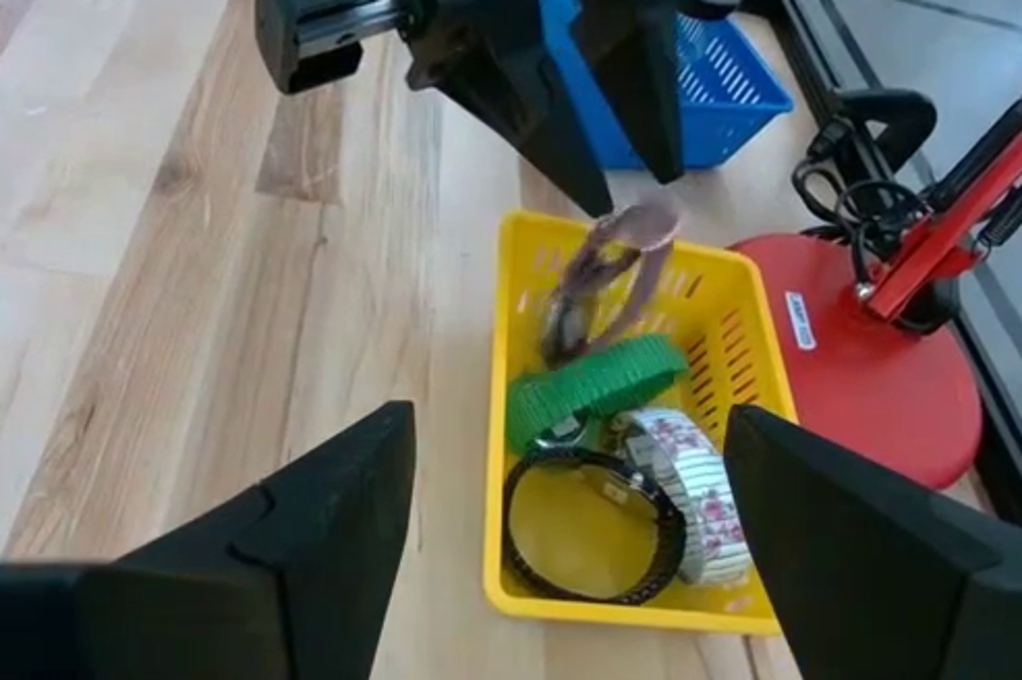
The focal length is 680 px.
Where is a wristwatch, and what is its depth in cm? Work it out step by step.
Position in the image: (687, 484)
Endpoints: (649, 409), (733, 583)
Span in pixels = sqrt((733 - 649)^2 + (583 - 409)^2) = 193 px
Real span ≈ 6.8 cm
Depth = focal length * real span / span in pixels = 680 * 6.8 / 193 = 24.0 cm
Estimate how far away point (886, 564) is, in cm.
6.8
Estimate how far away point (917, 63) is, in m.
2.559
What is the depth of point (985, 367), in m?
0.344
